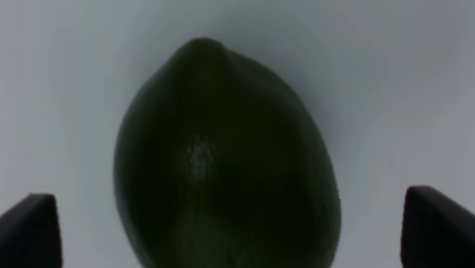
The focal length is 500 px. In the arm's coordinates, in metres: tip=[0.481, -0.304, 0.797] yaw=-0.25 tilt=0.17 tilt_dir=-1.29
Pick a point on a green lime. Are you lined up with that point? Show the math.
Green lime: at (224, 169)
Where the gripper would land: (228, 213)
Offset right in the image: about -0.001 m
Offset up in the image: about 0.010 m
Image right, in the arm's axes = (cos(yaw), sin(yaw)) = (cos(-0.25), sin(-0.25)) = (0.969, -0.247)
Image up, in the arm's axes = (-sin(yaw), cos(yaw)) = (0.247, 0.969)
Move = offset right * image right + offset up * image up = -0.001 * (0.969, -0.247) + 0.010 * (0.247, 0.969) = (0.002, 0.010) m
New position = tip + move = (0.481, -0.304) + (0.002, 0.010) = (0.483, -0.294) m
Length of the move = sqrt(0.002^2 + 0.010^2) = 0.010 m
Lined up (within 0.02 m)? 0.010 < 0.02, so yes
